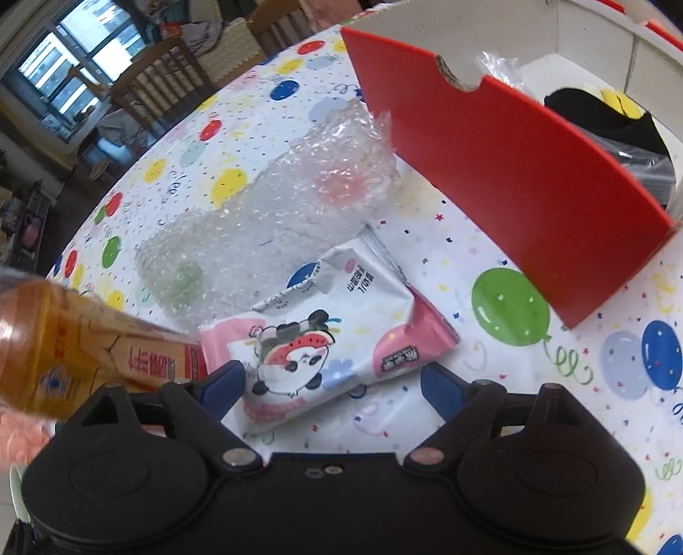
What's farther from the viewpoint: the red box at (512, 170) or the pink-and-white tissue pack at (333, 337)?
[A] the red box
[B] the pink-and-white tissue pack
B
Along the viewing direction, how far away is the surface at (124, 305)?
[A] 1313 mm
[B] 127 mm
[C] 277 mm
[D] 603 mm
C
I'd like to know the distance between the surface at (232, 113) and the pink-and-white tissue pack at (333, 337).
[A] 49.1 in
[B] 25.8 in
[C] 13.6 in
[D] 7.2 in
C
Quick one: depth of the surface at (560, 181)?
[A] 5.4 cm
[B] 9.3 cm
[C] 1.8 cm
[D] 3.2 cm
B
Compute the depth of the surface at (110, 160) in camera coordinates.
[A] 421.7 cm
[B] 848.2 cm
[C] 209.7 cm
C
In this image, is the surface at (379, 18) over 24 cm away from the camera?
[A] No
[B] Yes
A
